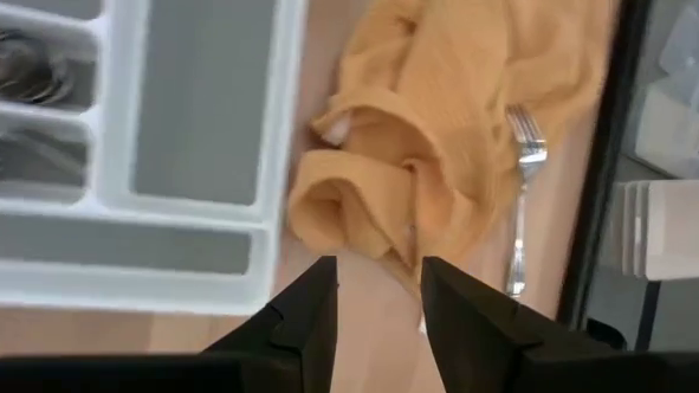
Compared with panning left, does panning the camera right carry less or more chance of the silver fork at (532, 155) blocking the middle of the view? More
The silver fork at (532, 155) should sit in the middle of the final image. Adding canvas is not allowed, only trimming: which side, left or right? Left
